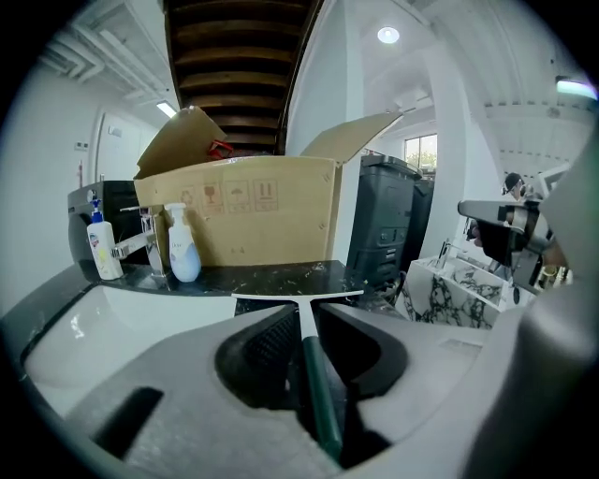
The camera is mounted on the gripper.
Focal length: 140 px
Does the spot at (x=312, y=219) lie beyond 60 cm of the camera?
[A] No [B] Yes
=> [A]
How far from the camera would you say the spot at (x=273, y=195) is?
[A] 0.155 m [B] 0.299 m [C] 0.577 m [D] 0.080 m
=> [B]
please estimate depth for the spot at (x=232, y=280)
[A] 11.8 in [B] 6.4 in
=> [A]
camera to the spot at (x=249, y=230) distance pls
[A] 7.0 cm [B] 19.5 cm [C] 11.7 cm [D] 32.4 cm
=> [D]
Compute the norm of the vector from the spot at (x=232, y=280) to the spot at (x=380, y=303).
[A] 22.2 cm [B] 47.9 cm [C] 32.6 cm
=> [C]
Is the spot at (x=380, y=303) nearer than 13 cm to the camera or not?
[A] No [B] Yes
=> [A]
